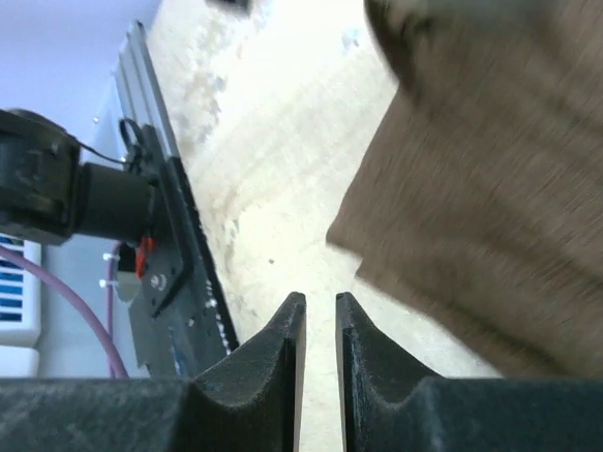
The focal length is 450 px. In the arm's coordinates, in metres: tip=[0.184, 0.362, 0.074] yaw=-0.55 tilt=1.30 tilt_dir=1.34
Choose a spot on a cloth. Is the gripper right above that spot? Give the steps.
Cloth: pixel (546, 214)
Where the gripper would land: (426, 316)
Gap right in the image ~ 0.054 m
Gap up in the image ~ 0.030 m
Image right, in the arm's axes = (cos(yaw), sin(yaw)) = (cos(-0.55), sin(-0.55)) = (0.853, -0.523)
Image up, in the arm's axes = (-sin(yaw), cos(yaw)) = (0.523, 0.853)
Move = gap right * image right + gap up * image up = 0.054 * (0.853, -0.523) + 0.030 * (0.523, 0.853) = (0.062, -0.003) m
New position = tip + move = (0.184, 0.362) + (0.062, -0.003) = (0.246, 0.359) m
Distance to move = sqrt(0.062**2 + (-0.003)**2) = 0.062 m
Lined up (within 0.02 m)? 0.062 >= 0.02, so no
